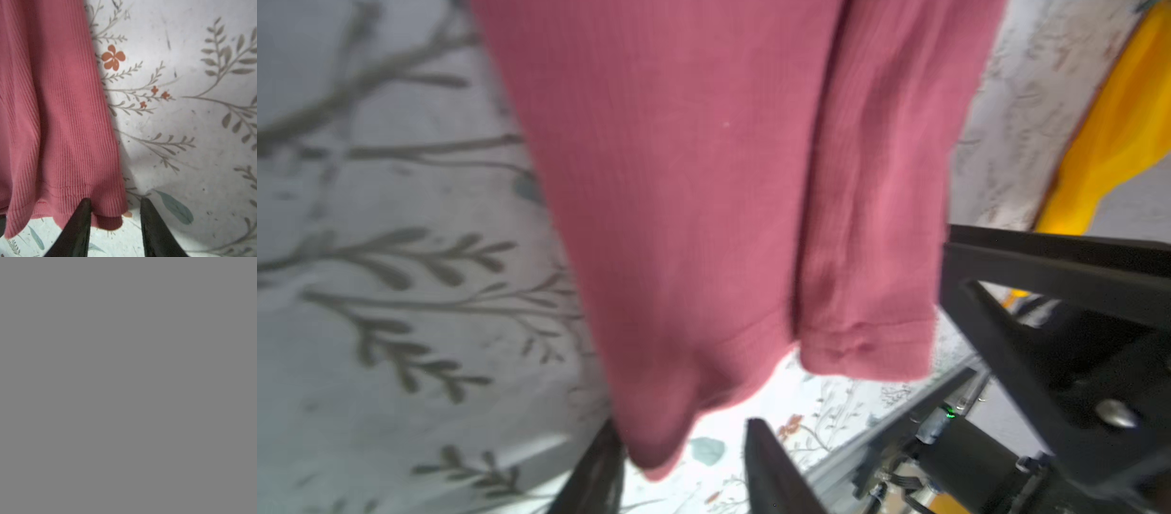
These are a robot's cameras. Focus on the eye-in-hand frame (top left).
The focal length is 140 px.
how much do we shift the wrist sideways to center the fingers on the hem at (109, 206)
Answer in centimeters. 0.4 centimetres to the left.
